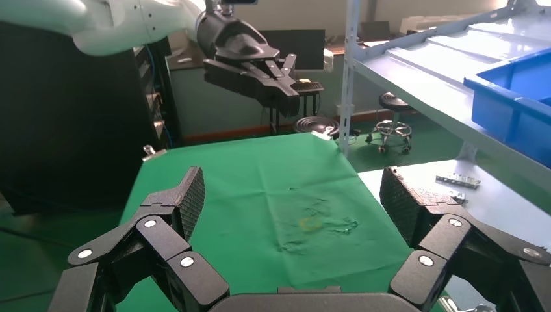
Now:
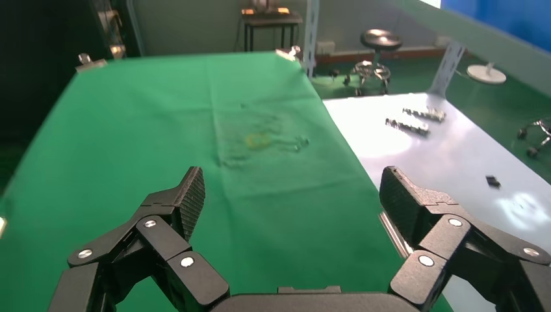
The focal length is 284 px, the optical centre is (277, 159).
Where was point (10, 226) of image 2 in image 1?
out of view
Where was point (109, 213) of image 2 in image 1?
out of view
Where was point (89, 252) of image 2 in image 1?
on the gripper
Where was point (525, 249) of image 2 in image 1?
on the gripper
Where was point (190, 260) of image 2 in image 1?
on the gripper
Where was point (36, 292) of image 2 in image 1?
out of view
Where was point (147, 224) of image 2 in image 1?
on the gripper
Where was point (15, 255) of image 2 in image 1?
out of view
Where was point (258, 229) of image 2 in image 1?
out of view
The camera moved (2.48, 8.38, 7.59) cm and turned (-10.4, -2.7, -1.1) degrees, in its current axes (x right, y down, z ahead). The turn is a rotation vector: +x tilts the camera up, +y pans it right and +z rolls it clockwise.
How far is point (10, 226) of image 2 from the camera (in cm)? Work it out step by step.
In image 1: out of view, so can't triangulate
Depth by eye: about 38.6 cm
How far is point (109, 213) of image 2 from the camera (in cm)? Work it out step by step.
In image 1: out of view, so can't triangulate
Depth by eye: about 41.0 cm
